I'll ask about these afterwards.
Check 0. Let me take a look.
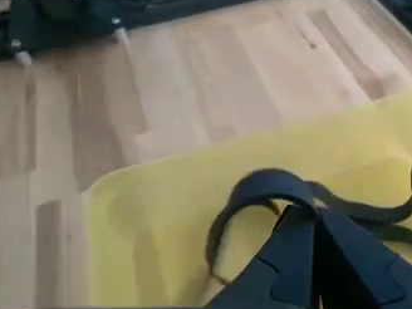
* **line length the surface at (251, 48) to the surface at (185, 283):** 269 millimeters.
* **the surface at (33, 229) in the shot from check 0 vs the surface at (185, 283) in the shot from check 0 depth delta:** 54 millimeters.
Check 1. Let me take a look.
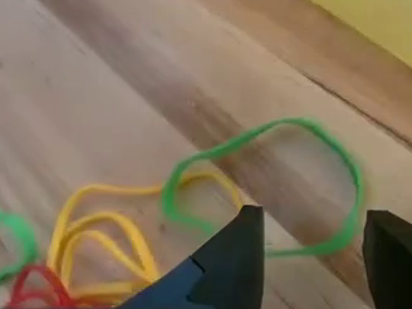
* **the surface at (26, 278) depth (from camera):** 179 millimeters.
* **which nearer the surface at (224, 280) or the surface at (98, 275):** The surface at (224, 280).
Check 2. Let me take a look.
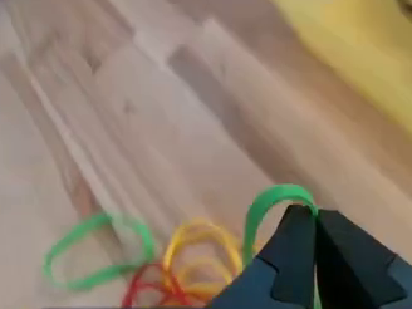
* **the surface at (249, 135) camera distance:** 230 millimeters.
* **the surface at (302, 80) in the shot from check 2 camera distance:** 226 millimeters.
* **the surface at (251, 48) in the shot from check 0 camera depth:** 450 millimeters.
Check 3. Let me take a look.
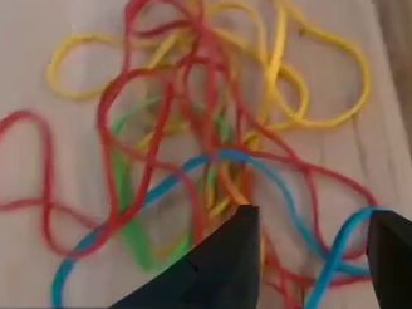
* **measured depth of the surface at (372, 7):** 153 millimeters.
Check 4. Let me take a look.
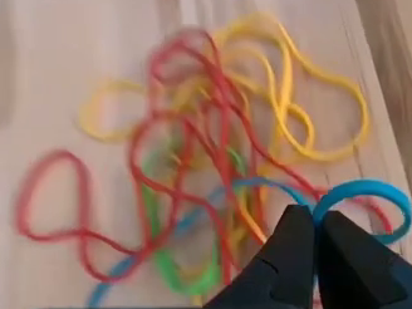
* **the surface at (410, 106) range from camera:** 160 millimeters.
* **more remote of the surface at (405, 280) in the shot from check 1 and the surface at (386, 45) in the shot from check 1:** The surface at (386, 45) in the shot from check 1.
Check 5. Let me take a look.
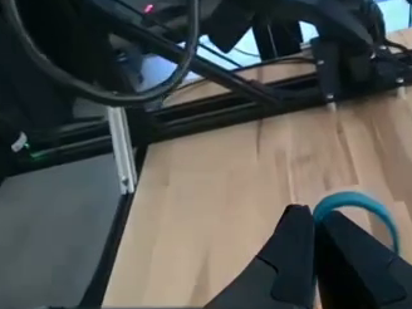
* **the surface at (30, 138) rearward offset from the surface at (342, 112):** 191 millimeters.
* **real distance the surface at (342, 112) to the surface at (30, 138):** 544 millimeters.
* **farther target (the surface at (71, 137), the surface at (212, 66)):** The surface at (71, 137).
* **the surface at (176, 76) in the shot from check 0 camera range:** 438 millimeters.
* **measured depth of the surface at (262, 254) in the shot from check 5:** 75 millimeters.
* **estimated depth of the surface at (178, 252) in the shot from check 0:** 307 millimeters.
